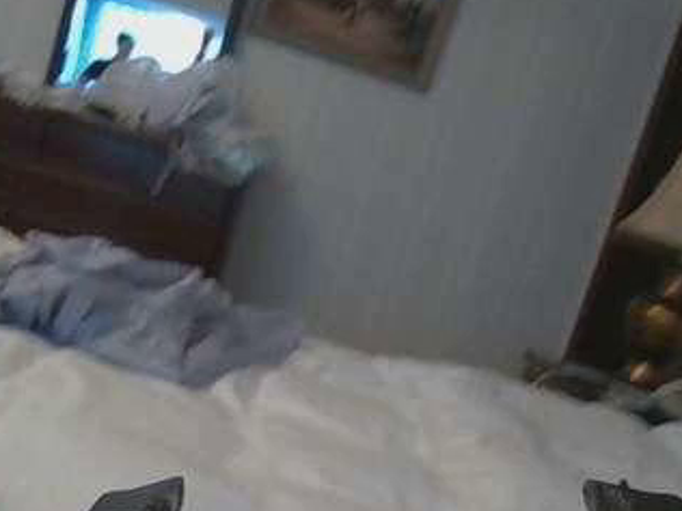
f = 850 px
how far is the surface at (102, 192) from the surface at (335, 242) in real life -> 3.4 ft
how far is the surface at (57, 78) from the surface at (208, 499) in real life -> 10.2 ft
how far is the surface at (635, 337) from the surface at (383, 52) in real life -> 5.7 ft
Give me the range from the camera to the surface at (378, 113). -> 12.1 ft
